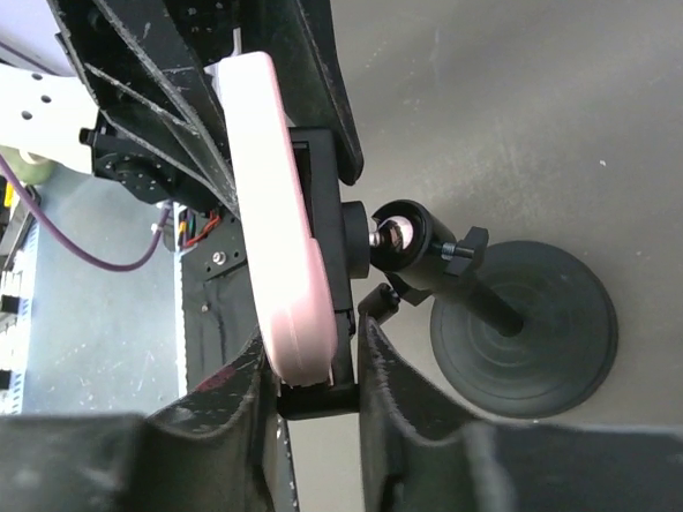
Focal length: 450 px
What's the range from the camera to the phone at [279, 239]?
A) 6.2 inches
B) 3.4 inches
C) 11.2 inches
B

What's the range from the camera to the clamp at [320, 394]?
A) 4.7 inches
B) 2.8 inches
A

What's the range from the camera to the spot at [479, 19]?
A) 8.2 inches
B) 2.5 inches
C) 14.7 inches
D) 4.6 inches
C

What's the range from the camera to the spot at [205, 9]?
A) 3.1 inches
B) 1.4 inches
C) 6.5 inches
C

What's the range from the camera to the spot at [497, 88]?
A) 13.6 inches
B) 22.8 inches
A

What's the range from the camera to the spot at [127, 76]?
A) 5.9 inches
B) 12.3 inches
A

